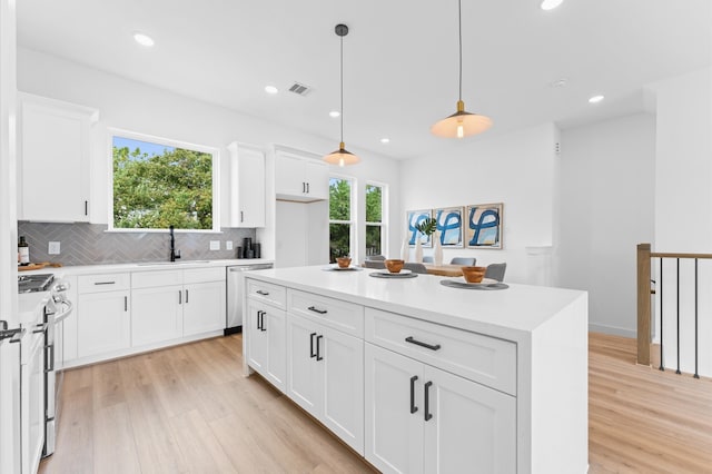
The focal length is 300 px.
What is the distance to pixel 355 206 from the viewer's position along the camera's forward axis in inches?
231

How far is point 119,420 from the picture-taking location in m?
1.95

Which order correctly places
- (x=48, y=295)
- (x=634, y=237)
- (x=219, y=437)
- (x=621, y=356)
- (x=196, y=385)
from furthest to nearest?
(x=634, y=237) → (x=621, y=356) → (x=196, y=385) → (x=219, y=437) → (x=48, y=295)

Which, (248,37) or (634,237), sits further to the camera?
(634,237)

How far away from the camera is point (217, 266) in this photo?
357cm

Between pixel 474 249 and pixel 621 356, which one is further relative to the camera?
pixel 474 249

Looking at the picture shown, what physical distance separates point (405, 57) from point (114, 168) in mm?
3354

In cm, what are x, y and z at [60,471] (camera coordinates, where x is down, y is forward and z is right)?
(118, 153, -149)

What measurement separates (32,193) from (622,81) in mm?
5927

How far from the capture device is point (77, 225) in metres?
3.10

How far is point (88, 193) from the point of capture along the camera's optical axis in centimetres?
292

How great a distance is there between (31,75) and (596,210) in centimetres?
694

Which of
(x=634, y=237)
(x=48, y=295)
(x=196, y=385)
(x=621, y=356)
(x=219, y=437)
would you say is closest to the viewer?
(x=48, y=295)

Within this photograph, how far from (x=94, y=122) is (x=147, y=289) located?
1826mm

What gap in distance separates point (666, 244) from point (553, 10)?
2.71m

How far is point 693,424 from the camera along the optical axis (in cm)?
191

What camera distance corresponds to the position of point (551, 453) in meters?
1.05

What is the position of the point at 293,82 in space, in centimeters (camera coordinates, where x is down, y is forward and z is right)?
(-173, 339, -71)

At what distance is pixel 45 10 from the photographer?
235cm

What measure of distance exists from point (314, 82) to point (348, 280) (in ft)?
8.20

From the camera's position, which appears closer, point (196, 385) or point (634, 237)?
point (196, 385)

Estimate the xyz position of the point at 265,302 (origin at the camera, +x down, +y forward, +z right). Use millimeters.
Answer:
(480, 2227, -668)

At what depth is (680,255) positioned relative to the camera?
275 centimetres
